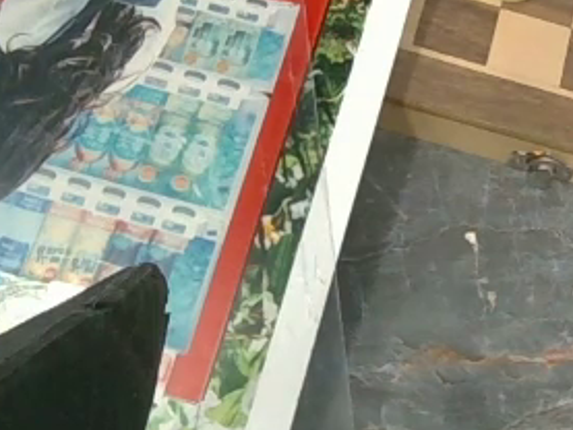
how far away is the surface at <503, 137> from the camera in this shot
Looks like 34.0 cm.
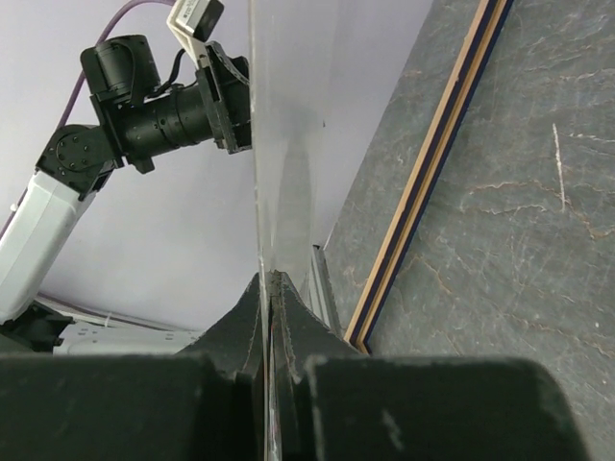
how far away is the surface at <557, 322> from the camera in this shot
Looks like 25.8 cm.
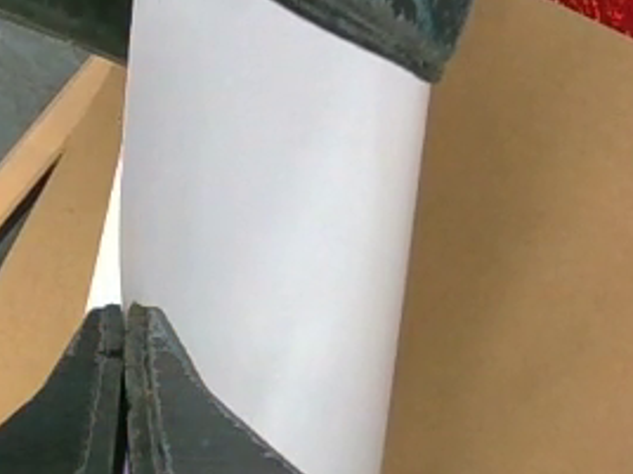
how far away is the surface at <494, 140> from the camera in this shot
Looks like 37.5 cm.
